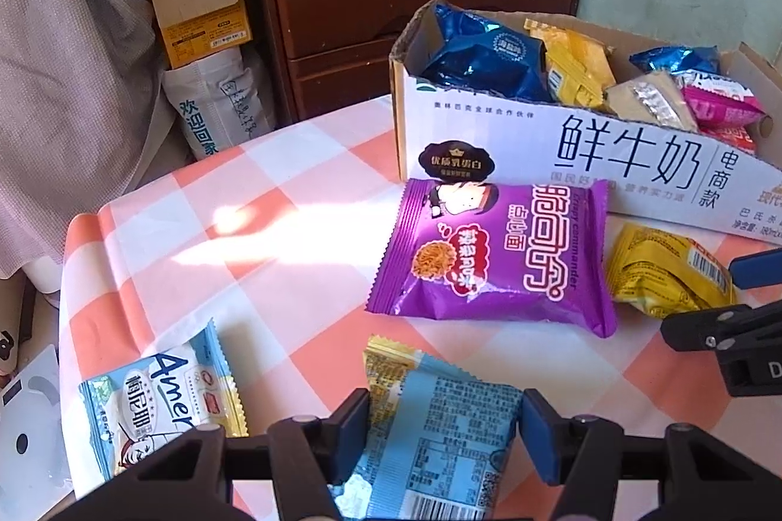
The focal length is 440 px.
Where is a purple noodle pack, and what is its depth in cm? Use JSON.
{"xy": [494, 251], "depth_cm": 19.7}
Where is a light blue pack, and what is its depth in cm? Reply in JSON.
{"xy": [446, 447], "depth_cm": 13.6}
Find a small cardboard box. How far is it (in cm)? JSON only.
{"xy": [197, 3], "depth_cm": 41.3}
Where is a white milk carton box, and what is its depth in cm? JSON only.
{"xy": [571, 157], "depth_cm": 22.3}
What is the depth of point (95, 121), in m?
0.389
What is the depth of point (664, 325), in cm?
18.6
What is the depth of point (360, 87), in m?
0.530
